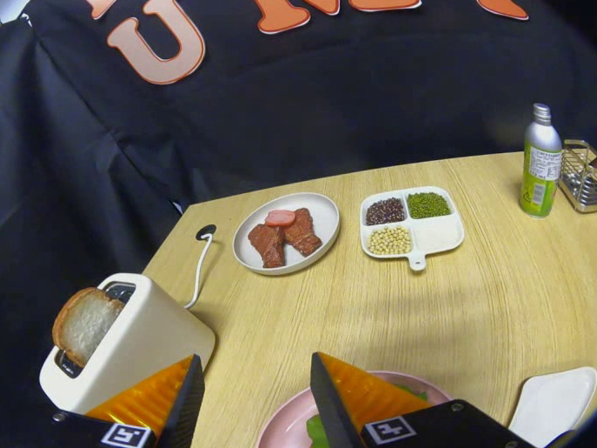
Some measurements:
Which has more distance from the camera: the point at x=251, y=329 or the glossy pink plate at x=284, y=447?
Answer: The point at x=251, y=329
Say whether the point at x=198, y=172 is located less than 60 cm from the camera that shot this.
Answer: No
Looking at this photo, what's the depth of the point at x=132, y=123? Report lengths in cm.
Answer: Roughly 77.8 cm
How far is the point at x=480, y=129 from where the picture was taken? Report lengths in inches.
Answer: Roughly 20.1 in
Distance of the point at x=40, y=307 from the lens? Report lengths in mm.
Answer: Roughly 554 mm
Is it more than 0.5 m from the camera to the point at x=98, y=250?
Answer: Yes
